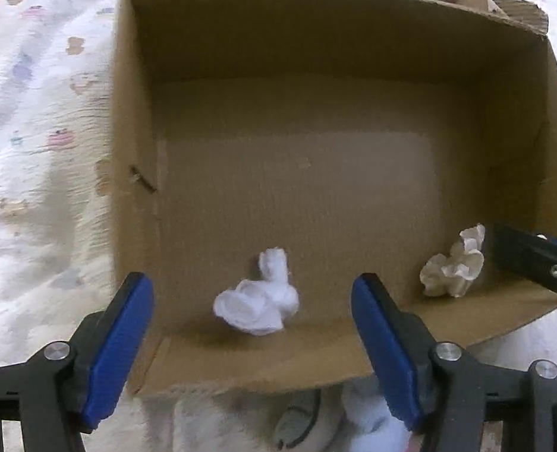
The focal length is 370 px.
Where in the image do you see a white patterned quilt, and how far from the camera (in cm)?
(48, 110), 24.9 cm

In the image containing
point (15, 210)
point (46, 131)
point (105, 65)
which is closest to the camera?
point (15, 210)

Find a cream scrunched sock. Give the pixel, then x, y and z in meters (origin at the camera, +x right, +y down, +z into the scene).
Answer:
[453, 264], at (0.123, 0.030, 0.238)

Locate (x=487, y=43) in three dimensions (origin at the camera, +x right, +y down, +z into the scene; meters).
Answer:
(0.151, -0.122, 0.203)

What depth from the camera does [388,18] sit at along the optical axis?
0.179 m

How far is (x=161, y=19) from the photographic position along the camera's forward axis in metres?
0.161

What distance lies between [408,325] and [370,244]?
16.4 centimetres

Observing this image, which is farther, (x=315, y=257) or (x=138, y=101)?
(x=315, y=257)

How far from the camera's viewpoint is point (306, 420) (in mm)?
177

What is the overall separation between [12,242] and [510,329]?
0.317 meters

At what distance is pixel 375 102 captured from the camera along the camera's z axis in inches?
10.42

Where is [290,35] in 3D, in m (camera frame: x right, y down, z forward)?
(0.008, -0.111, 0.195)

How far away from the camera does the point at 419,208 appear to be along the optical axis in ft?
0.862

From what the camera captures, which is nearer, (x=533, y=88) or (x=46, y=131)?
(x=533, y=88)

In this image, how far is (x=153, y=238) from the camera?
8.16 inches

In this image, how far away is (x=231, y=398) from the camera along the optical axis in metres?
0.206

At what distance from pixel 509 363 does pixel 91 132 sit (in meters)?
0.372

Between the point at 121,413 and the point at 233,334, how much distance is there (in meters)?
0.086

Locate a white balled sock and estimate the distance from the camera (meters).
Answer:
[257, 303], 0.192 meters

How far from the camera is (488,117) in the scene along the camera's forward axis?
27.0 centimetres
